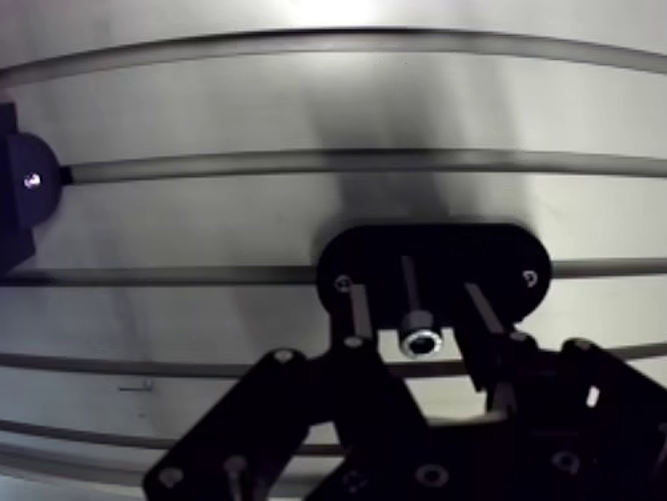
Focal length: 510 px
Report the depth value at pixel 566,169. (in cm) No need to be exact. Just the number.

21

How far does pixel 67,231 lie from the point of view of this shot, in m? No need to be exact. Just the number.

0.22

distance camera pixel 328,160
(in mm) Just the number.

213

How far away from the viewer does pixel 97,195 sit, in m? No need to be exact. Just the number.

0.21

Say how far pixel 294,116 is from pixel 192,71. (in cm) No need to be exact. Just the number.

5

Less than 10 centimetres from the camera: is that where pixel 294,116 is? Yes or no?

no

